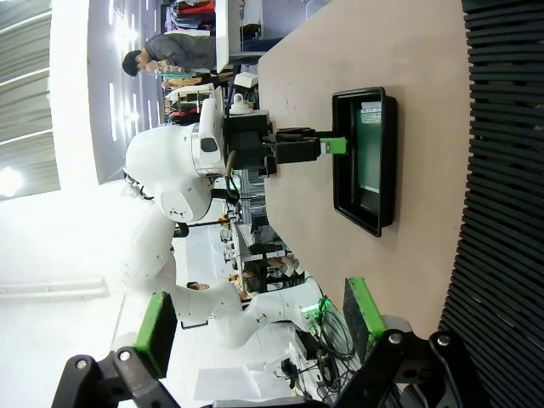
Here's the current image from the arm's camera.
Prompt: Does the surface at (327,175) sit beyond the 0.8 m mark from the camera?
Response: no

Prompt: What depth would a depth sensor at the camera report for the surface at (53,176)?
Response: Its depth is about 3.591 m.

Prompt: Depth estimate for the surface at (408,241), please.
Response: Somewhere near 0.367 m.

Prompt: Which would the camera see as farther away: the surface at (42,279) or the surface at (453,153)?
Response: The surface at (42,279) is further away.

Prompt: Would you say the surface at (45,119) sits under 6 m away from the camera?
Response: yes

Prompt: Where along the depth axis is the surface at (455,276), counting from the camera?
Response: 0.262 m or so.

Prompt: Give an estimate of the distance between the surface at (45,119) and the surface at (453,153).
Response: Close to 4.709 m.

